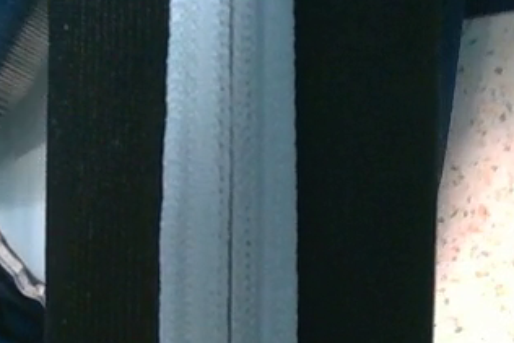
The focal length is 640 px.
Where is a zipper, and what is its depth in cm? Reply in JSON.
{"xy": [228, 187], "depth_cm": 6.2}
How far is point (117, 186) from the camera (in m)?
0.06
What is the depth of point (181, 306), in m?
0.06
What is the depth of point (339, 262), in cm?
6.5
